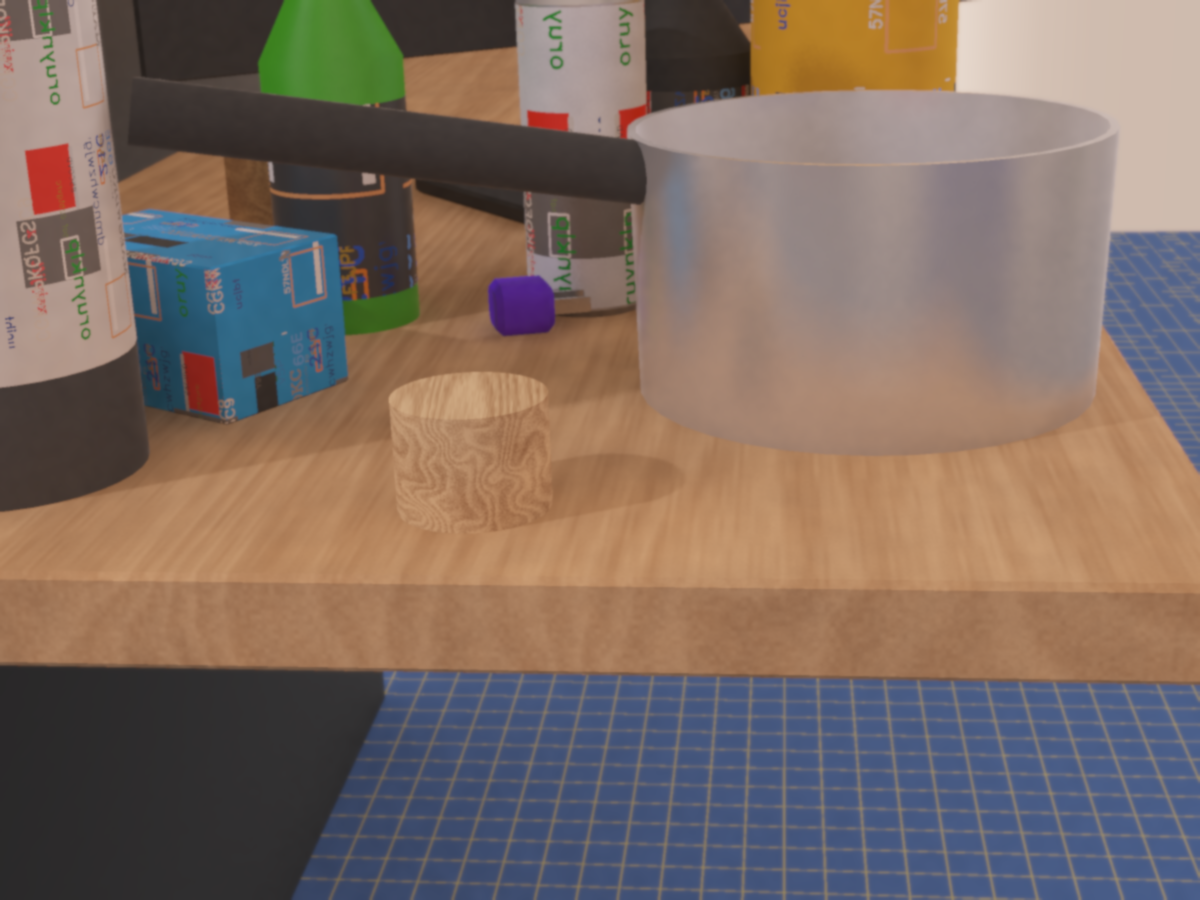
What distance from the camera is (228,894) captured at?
1757mm

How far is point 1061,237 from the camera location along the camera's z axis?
1.853ft

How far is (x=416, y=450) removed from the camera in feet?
1.687

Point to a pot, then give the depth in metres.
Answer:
(786, 250), 0.555 metres

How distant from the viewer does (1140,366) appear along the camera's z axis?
3.830 m

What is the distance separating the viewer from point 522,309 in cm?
71.5

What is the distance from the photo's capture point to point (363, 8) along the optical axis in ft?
2.326

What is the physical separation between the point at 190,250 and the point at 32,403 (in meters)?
0.111

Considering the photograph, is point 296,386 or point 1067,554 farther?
point 296,386

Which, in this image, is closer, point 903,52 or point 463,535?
point 463,535

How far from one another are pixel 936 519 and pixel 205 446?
0.819 ft

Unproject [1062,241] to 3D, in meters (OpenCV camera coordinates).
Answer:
(0.149, -0.067, 0.566)

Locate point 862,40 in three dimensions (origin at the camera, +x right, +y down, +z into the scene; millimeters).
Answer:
(106, -166, 713)

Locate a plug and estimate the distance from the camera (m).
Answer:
(530, 305), 0.715 m

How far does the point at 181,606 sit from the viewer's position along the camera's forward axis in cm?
49.8

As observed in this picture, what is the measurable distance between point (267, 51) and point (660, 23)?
173 mm

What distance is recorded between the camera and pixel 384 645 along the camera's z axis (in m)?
0.496

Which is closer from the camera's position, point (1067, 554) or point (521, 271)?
point (1067, 554)

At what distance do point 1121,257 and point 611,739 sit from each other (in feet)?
9.836
